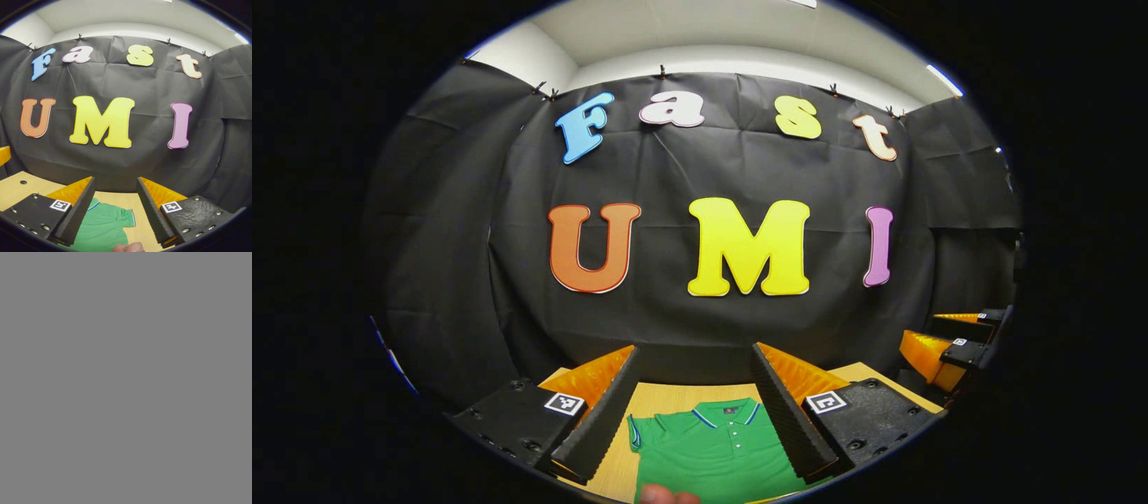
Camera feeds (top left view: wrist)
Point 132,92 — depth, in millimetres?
645 millimetres

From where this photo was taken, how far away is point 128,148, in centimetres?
60.3 centimetres

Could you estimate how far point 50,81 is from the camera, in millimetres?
593 millimetres

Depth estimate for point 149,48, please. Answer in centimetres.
71.7 centimetres

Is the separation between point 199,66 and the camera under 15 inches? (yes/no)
no

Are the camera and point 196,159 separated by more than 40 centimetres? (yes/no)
yes

